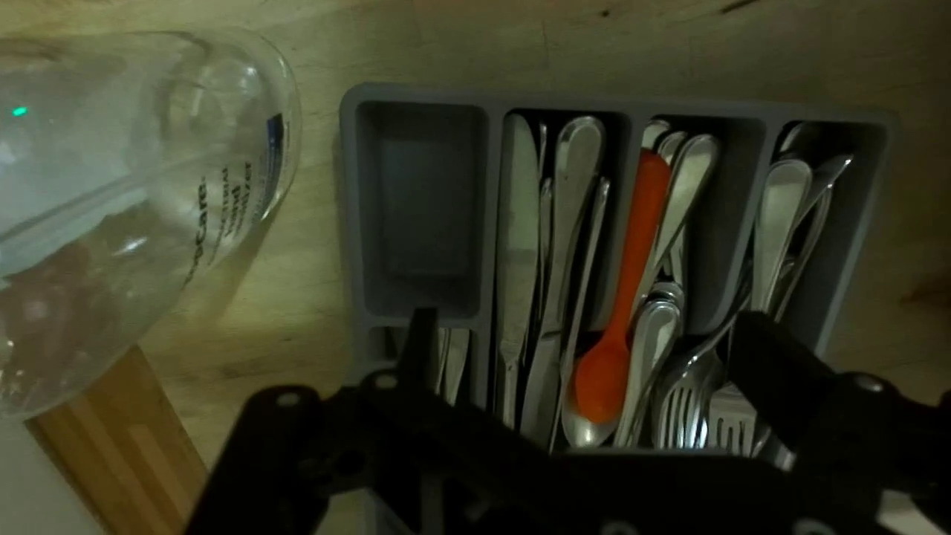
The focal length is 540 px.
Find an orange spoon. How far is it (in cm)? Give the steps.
Pixel: (599, 374)
Edges: (592, 422), (649, 151)
Size in the image = √((649 - 592)² + (422 - 151)²) = 277 px
Actual size ≈ 15.9 cm
Depth = focal length · actual size / size in the image = 540 · 15.9 / 277 = 31.0 cm
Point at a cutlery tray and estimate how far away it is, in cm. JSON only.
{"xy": [420, 134], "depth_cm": 28.4}
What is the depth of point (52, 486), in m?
1.294
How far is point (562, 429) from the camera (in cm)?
33.6
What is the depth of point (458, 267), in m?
0.316
